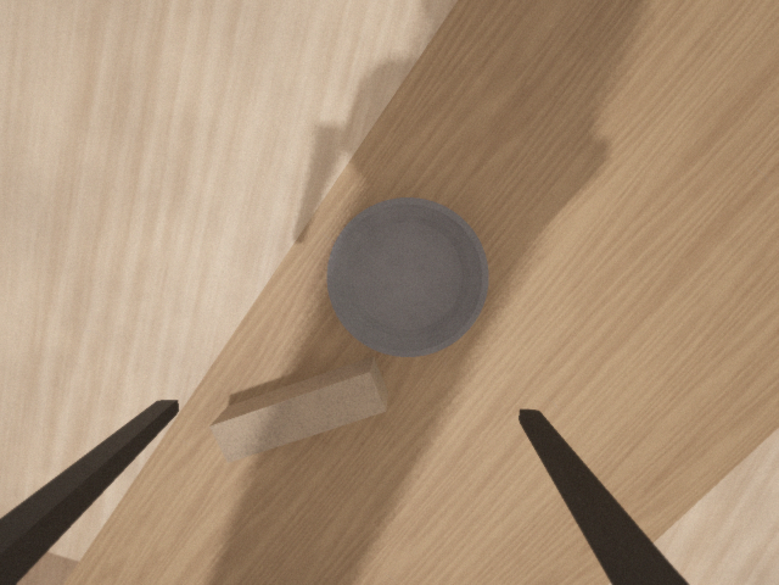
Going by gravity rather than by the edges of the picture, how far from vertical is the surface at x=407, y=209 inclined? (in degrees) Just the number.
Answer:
45
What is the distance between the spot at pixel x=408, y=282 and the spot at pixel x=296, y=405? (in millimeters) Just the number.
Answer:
92
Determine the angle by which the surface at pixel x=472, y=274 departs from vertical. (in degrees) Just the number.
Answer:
43
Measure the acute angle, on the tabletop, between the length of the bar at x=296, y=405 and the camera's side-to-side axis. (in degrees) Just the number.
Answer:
21
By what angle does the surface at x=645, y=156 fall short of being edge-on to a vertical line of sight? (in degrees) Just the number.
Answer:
90
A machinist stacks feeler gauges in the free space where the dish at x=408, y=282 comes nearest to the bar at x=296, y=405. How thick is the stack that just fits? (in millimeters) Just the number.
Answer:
9
